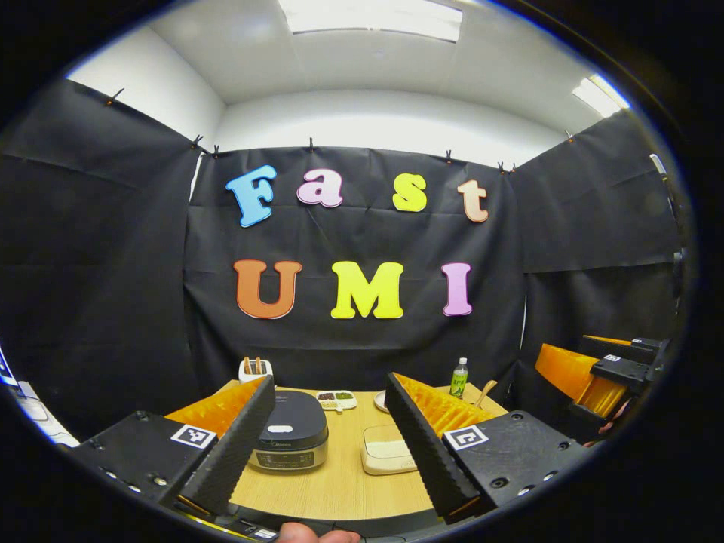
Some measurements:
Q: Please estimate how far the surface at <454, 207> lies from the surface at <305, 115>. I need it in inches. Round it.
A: ~55 inches
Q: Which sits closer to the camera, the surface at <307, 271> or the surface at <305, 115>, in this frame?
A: the surface at <307, 271>
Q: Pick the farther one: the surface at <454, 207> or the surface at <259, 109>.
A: the surface at <259, 109>
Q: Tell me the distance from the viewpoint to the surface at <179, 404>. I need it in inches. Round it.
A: ~28 inches
